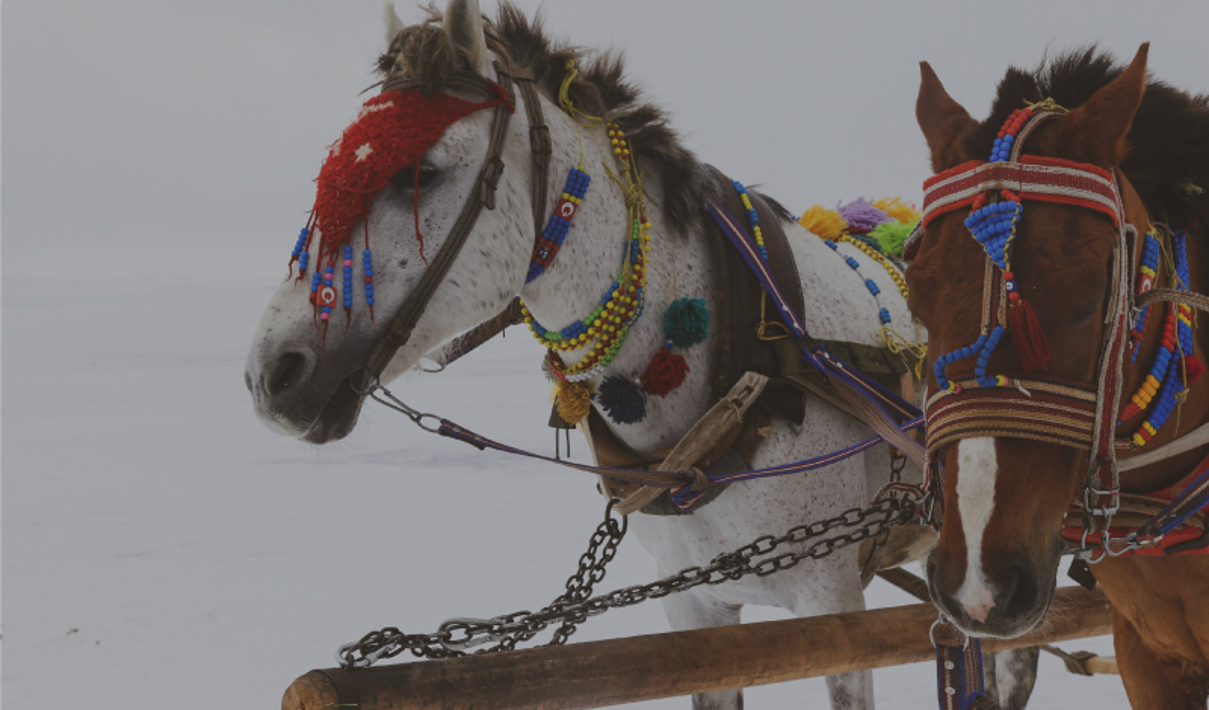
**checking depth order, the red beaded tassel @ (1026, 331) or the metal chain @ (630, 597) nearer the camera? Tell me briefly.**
Looks like the red beaded tassel.

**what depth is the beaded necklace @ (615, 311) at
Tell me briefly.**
Maybe 5.3 feet.

